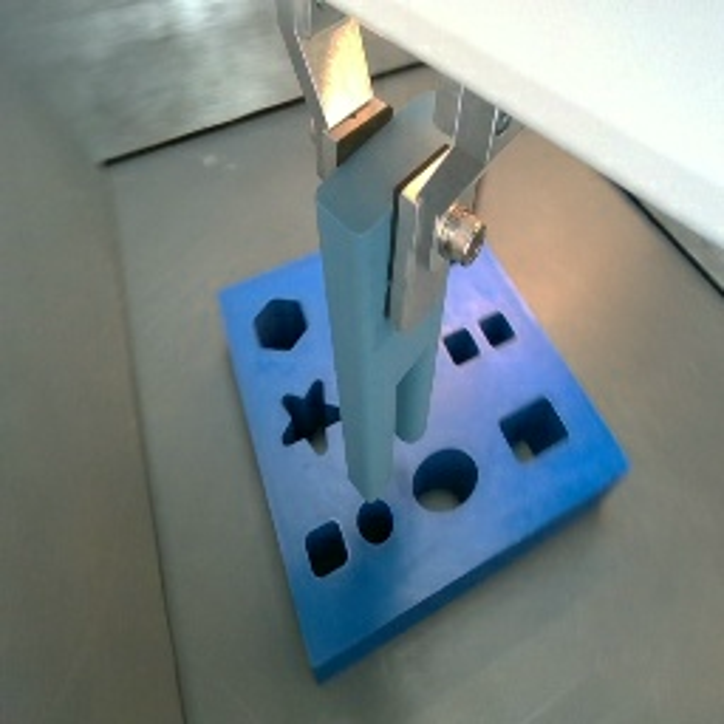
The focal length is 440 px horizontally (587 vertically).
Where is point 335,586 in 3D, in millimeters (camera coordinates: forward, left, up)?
(260, 11, -98)

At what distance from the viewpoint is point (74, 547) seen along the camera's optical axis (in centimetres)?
26.8

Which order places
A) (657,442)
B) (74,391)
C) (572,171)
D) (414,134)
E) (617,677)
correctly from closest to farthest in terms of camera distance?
1. (414,134)
2. (617,677)
3. (74,391)
4. (657,442)
5. (572,171)

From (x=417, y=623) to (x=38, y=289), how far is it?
13.51 inches

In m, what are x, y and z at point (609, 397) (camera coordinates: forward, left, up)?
(0.376, -0.219, -0.021)

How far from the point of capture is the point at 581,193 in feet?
1.628

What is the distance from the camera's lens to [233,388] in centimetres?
37.9

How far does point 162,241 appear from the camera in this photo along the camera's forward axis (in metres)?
0.459

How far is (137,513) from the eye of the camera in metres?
0.314

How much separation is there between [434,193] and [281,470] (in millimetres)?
210

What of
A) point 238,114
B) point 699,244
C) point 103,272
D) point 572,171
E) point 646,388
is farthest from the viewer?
point 238,114

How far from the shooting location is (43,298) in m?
0.347

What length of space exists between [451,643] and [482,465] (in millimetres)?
91

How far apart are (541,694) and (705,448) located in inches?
8.32

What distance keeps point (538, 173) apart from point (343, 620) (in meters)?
0.438

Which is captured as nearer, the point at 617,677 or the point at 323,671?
the point at 323,671

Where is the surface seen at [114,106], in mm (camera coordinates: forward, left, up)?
(512, 279, 227)

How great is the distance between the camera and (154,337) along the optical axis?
15.88 inches

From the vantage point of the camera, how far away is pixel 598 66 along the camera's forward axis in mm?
65

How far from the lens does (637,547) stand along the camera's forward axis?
31.9 centimetres

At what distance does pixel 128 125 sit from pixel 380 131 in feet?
1.636

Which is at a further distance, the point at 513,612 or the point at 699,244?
the point at 699,244

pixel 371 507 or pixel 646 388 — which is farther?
pixel 646 388
